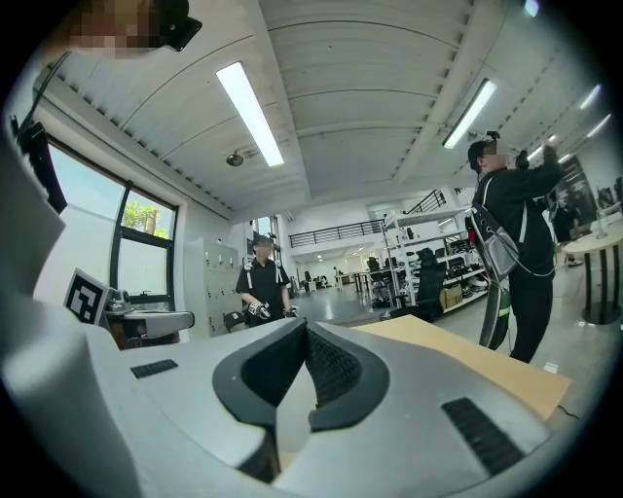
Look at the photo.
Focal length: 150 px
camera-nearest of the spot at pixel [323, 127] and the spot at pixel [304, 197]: the spot at pixel [323, 127]
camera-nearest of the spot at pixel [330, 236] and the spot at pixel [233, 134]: the spot at pixel [233, 134]
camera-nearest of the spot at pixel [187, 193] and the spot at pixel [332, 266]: the spot at pixel [187, 193]
